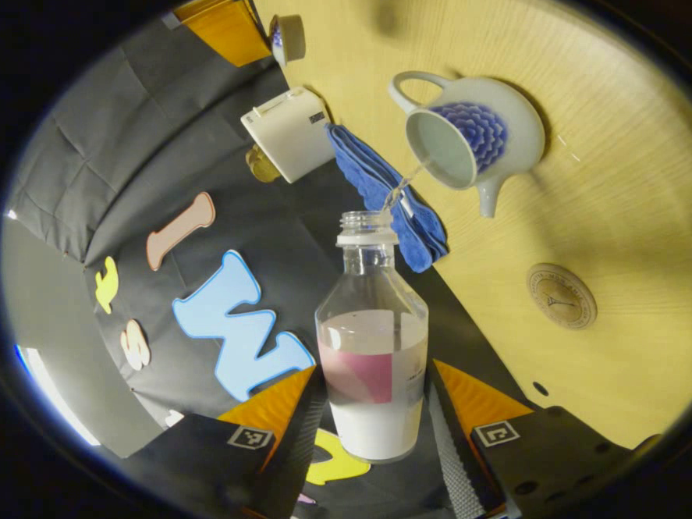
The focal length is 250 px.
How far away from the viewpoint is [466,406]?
79 millimetres

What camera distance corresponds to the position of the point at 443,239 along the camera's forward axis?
38.0 centimetres

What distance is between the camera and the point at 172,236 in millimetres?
539

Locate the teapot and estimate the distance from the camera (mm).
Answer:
[472,135], 97 mm

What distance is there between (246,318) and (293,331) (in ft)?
0.395

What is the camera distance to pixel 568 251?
15.1 cm

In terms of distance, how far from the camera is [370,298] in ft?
0.371

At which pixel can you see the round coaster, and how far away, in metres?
(560, 296), 0.187 metres

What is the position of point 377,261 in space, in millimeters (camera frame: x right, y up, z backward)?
(15, -1, -119)

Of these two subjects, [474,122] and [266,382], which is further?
[266,382]

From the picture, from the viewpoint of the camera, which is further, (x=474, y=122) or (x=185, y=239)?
(x=185, y=239)

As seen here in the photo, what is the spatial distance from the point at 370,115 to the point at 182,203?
19.64 inches

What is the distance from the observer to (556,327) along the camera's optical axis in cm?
21.7

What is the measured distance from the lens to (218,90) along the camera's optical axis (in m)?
0.437

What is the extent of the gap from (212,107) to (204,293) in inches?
21.22

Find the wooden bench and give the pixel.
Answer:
(633, 207)

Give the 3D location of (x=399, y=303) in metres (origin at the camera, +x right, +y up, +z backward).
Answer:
(0.024, -0.023, -0.113)

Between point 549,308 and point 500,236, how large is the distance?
0.389 ft

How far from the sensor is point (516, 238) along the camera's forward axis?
0.705 feet

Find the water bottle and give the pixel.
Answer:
(373,349)

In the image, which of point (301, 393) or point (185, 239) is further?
point (185, 239)
